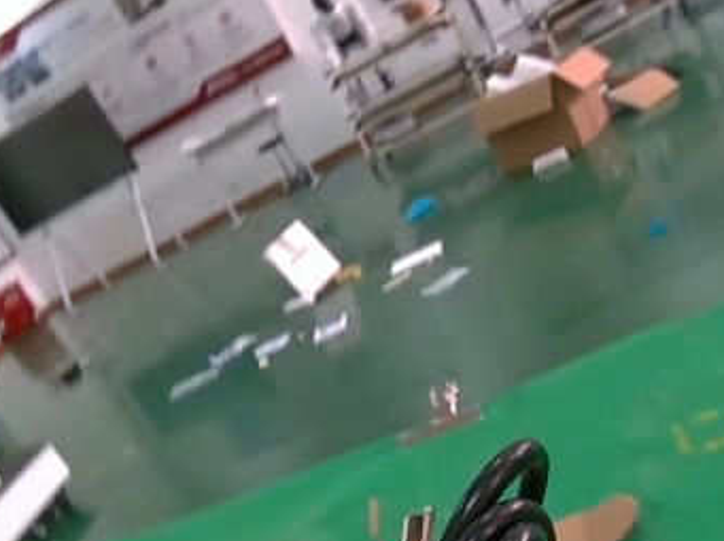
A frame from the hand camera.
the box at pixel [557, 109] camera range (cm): 396.6
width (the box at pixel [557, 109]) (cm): 37.4
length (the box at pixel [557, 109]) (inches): 24.9
